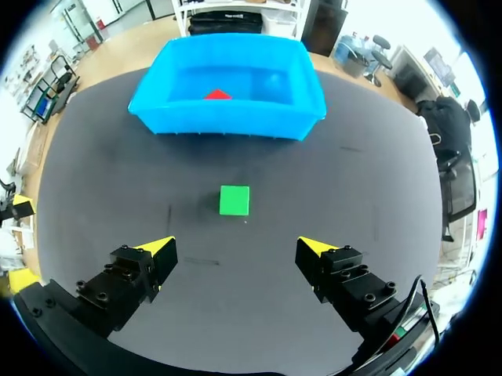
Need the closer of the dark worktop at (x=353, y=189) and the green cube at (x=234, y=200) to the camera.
The green cube sits closer.
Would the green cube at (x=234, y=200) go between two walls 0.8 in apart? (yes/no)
No.
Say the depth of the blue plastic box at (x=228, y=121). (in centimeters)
Roughly 18.4 cm.
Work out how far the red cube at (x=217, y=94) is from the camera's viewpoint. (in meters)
I'd estimate 0.196 m.
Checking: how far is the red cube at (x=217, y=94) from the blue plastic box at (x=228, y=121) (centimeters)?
My estimate is 4.9 cm.
